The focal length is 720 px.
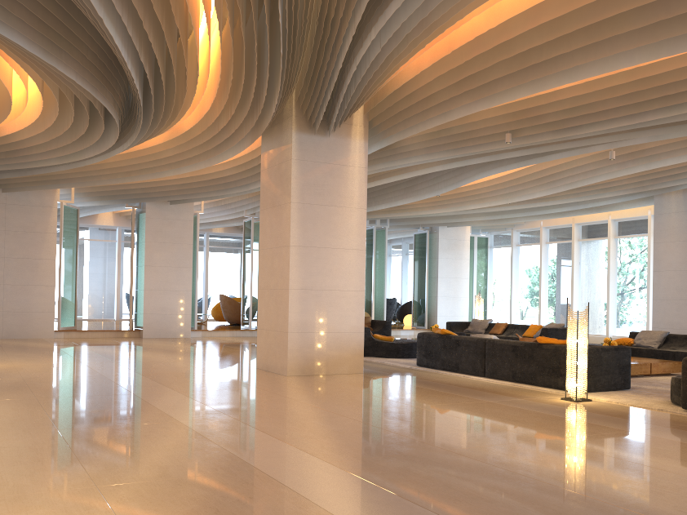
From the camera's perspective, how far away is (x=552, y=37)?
7.23 meters

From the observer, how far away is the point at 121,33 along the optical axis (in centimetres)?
728

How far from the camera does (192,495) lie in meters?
4.07

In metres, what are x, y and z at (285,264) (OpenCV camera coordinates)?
(-0.85, 0.10, 10.59)

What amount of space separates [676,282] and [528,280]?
321 inches

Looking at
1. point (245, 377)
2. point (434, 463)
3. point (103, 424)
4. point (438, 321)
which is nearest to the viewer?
point (434, 463)

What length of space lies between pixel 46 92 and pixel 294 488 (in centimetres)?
1018

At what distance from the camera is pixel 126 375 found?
10.1 m

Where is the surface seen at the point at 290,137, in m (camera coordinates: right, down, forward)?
(-0.76, -1.73, 10.59)

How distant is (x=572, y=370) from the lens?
8220 mm

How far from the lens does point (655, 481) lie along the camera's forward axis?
14.8ft

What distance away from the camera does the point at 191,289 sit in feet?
64.0

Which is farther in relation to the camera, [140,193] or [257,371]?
[140,193]

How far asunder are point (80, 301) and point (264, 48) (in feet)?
60.9

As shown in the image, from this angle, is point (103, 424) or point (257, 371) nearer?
point (103, 424)

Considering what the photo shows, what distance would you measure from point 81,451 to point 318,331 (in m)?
5.63

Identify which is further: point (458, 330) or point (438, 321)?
point (438, 321)

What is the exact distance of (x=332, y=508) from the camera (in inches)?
151

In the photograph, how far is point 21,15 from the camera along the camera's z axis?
22.8ft

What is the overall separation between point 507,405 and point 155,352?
27.5ft

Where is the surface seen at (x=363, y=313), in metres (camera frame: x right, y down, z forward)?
(0.31, 0.86, 10.96)

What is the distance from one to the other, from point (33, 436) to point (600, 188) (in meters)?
13.2

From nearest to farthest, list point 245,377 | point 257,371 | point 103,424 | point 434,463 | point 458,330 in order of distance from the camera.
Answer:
point 434,463, point 103,424, point 245,377, point 257,371, point 458,330
